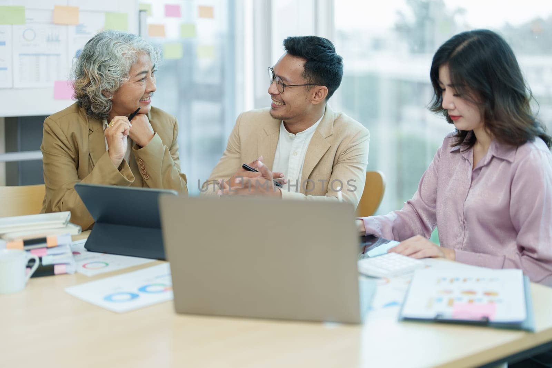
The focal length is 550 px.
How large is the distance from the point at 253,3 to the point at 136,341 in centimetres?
319

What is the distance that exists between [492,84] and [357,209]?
2.76 ft

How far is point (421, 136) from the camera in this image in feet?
9.63

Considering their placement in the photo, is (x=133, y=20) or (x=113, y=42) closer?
(x=113, y=42)

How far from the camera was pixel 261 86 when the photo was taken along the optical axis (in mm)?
3836

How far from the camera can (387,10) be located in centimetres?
298

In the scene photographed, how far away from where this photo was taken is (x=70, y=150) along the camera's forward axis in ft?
6.43

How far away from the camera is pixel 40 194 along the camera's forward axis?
80.9 inches

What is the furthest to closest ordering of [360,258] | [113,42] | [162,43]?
[162,43]
[113,42]
[360,258]

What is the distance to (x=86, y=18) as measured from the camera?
2881mm

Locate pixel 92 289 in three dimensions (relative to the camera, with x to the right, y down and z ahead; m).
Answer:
(-0.40, 0.23, 1.20)

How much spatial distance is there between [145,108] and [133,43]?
0.81ft

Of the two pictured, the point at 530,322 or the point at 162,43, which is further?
the point at 162,43

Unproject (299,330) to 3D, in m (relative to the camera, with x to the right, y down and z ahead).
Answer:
(0.04, 0.26, 0.99)

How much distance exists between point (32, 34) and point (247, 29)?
1534 mm

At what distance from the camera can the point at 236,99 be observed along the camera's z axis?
153 inches

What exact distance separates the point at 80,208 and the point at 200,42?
2.19 metres

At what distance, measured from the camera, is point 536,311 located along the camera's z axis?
1.04 meters

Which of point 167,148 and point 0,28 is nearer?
point 167,148

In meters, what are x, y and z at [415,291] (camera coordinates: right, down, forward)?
(0.29, 0.22, 1.12)

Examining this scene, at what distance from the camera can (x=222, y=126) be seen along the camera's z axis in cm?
390

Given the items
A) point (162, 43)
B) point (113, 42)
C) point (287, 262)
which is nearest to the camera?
point (287, 262)

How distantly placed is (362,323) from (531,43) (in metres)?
1.89
